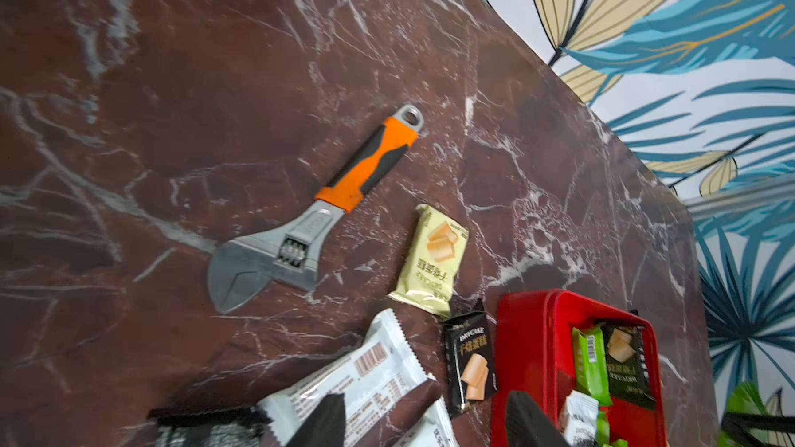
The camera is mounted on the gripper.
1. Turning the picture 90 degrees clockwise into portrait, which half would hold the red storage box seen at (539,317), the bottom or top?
bottom
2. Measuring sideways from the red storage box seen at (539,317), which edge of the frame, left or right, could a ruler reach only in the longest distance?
left
